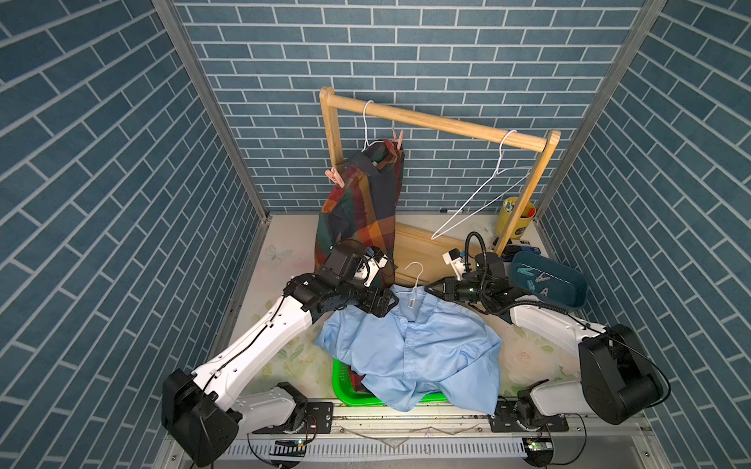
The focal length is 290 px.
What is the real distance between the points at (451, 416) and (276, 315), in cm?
56.9
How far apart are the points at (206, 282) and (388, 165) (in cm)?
65.6
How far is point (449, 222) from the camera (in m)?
0.676
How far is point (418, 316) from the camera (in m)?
0.778
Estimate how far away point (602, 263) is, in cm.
89.8
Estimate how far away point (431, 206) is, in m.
1.250
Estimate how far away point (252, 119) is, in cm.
95.3
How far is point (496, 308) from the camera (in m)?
0.656
